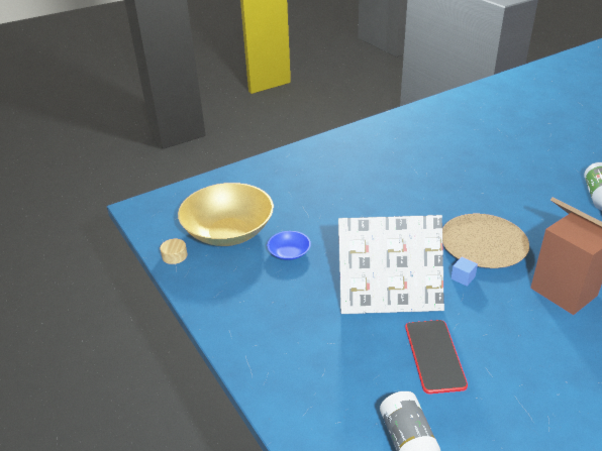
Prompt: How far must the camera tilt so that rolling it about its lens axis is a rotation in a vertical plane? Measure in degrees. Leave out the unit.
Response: 38

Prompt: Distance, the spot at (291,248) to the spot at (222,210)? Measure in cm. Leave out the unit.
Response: 19.2

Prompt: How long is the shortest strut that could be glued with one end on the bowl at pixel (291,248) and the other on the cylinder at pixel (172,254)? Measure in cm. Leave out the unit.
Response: 15.8

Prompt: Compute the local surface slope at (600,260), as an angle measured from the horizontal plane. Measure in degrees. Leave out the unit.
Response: 90

